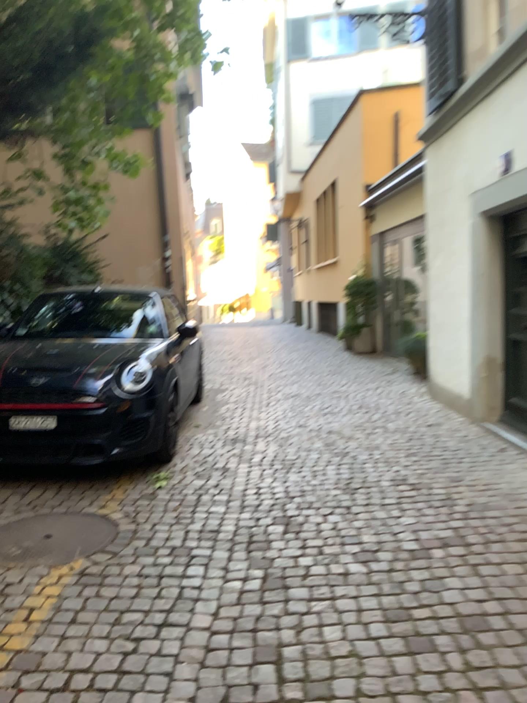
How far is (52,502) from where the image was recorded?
3.63 meters

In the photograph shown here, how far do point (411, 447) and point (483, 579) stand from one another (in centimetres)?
205

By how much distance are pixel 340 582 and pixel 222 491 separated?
139 cm

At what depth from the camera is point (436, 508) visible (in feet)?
10.9

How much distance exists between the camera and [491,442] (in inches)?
180

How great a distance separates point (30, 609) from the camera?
242 cm

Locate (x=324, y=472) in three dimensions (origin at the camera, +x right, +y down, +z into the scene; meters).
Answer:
(0.43, 0.91, 4.11)

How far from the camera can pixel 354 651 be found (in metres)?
2.11

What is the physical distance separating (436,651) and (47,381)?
316 cm

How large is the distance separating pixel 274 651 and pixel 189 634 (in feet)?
1.15

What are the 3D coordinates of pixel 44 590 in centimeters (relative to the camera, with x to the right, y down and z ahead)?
(-97, 109, 257)

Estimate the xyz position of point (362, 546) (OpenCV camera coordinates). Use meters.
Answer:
(0.50, 1.02, 2.91)

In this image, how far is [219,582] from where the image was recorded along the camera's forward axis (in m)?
2.64

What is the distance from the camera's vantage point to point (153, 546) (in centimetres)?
301

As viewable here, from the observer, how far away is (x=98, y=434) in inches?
161

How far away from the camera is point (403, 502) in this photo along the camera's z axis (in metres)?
3.45
